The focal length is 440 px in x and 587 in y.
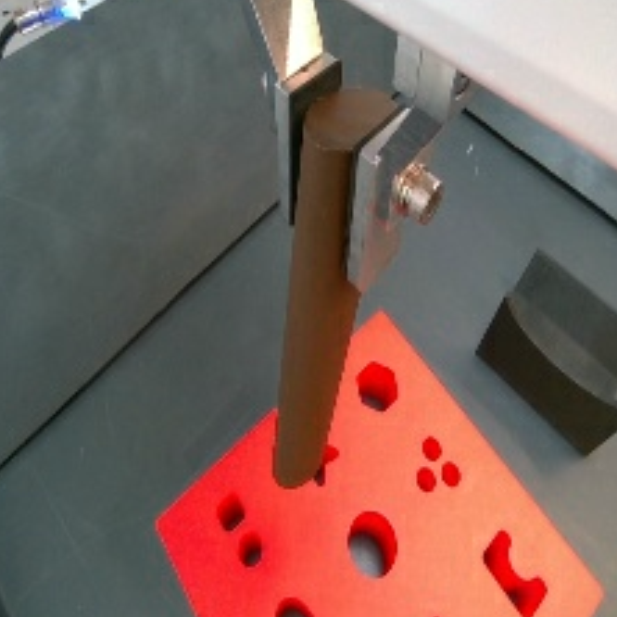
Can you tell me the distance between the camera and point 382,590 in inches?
11.74

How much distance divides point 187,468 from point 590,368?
0.39 m

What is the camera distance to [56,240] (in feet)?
1.26

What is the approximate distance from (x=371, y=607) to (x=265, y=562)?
7.6 cm

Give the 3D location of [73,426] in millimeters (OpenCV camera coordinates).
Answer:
(-215, 81, 394)

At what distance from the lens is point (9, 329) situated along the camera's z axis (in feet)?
1.21

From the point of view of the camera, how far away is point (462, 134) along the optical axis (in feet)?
1.89

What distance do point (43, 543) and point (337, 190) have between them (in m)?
0.36

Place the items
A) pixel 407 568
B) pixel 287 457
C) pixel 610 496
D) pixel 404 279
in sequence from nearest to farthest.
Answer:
1. pixel 287 457
2. pixel 407 568
3. pixel 610 496
4. pixel 404 279

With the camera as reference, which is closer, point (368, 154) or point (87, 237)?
point (368, 154)

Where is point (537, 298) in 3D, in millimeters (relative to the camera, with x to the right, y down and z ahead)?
(240, -8, 452)

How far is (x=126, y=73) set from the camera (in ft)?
1.31

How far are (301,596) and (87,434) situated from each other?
0.742ft

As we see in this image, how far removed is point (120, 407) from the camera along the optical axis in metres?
0.40

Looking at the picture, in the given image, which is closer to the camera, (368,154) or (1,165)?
(368,154)

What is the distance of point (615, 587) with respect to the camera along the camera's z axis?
34.7 cm

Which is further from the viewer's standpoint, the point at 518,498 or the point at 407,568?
the point at 518,498

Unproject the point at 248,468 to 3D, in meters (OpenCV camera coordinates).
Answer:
(-0.046, 0.092, 0.332)

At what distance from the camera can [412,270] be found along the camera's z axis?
47.9cm

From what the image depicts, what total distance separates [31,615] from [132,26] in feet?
1.25

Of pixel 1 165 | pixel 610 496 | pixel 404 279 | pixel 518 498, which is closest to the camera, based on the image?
pixel 518 498

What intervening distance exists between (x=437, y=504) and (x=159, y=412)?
0.25 meters

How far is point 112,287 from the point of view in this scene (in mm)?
412
